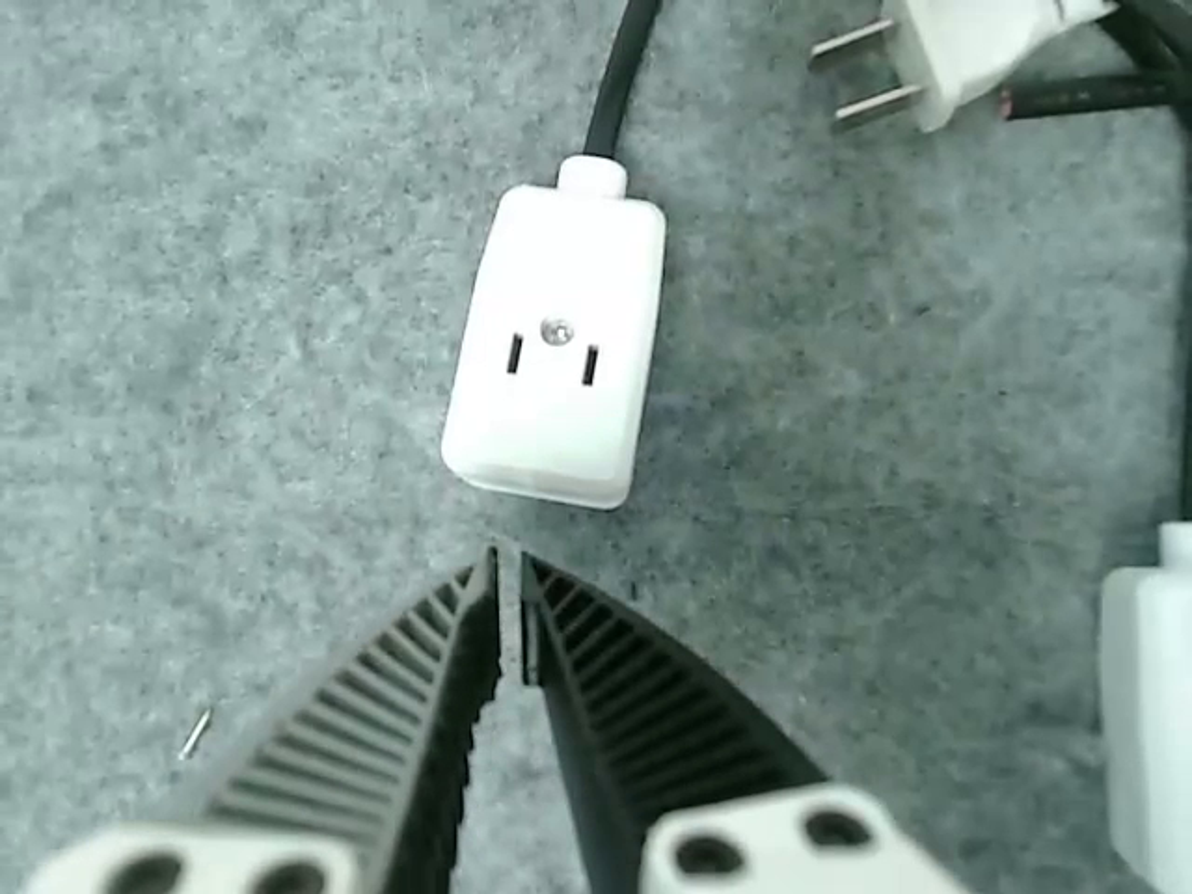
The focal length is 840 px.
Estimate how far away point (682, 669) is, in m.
0.10
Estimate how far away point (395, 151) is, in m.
0.16
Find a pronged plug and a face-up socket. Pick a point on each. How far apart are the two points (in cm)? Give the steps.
Pronged plug: pixel (932, 38), depth ~ 13.7 cm
Face-up socket: pixel (555, 356), depth ~ 13.1 cm
Offset across the image ~ 8.0 cm
Depth offset = 13.7 - 13.1 = 0.6 cm
Distance = sqrt(offset across the image**2 + depth offset**2) = sqrt(8.0**2 + 0.6**2) = 8.0 cm
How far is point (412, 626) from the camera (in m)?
0.11
